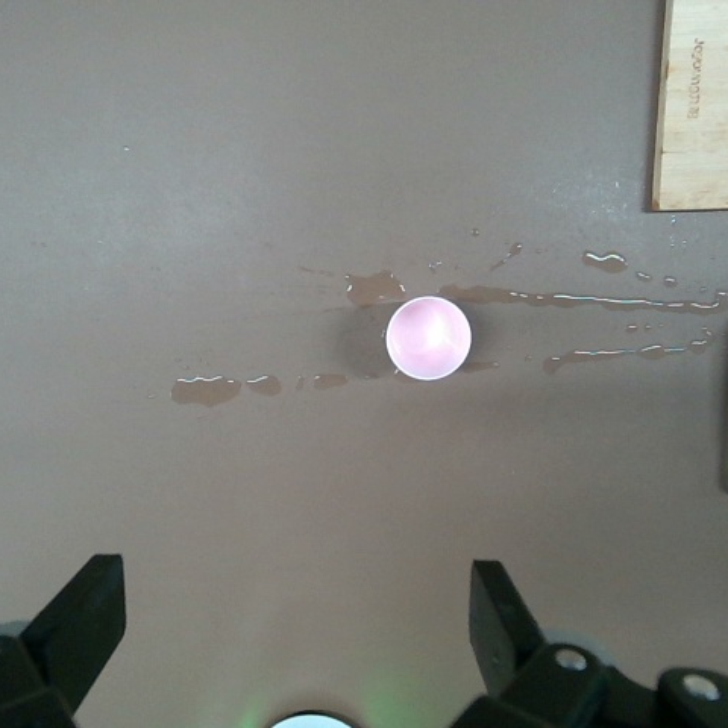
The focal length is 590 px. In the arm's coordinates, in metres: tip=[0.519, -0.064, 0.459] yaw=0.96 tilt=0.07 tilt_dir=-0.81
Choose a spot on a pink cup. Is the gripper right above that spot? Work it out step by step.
Pink cup: pixel (429, 334)
Going straight down, the gripper lands at: (332, 360)
Error right in the image: about 0.096 m
Error up in the image: about 0.030 m
Image right, in the arm's axes = (cos(yaw), sin(yaw)) = (cos(0.96), sin(0.96)) = (0.574, 0.819)
Image up, in the arm's axes = (-sin(yaw), cos(yaw)) = (-0.819, 0.574)
Move = error right * image right + error up * image up = 0.096 * (0.574, 0.819) + 0.030 * (-0.819, 0.574) = (0.031, 0.096) m
New position = tip + move = (0.519, -0.064) + (0.031, 0.096) = (0.550, 0.032) m
Length of the move = sqrt(0.031^2 + 0.096^2) = 0.101 m
Lined up (within 0.02 m)? 0.101 >= 0.02, so no
